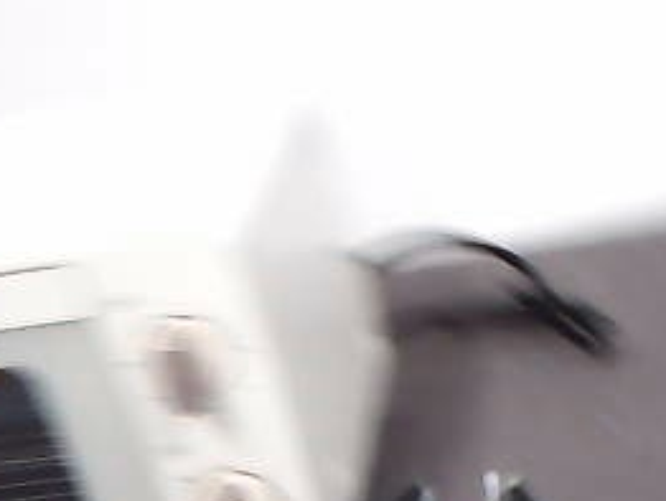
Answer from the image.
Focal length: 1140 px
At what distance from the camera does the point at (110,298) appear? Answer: Looks like 450mm.
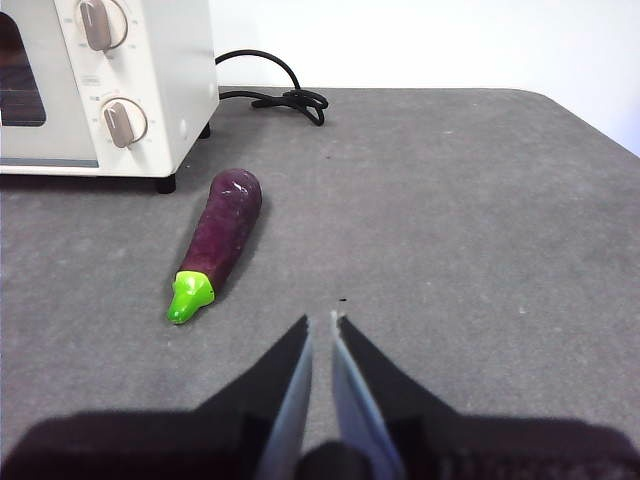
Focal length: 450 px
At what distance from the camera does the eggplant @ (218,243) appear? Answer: Looks like 314mm.
